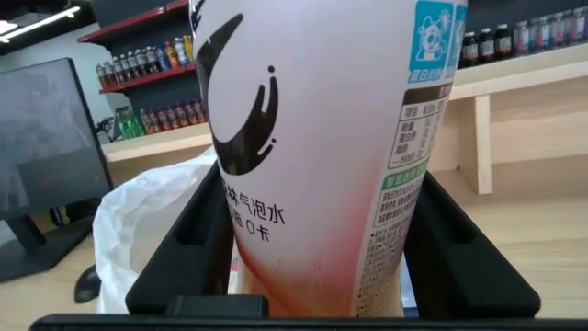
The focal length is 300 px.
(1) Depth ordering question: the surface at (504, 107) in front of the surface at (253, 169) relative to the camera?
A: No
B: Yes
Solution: A
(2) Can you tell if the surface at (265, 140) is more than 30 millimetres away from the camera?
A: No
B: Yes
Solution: B
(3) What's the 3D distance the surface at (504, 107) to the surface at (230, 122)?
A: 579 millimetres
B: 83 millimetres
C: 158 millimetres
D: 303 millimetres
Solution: A
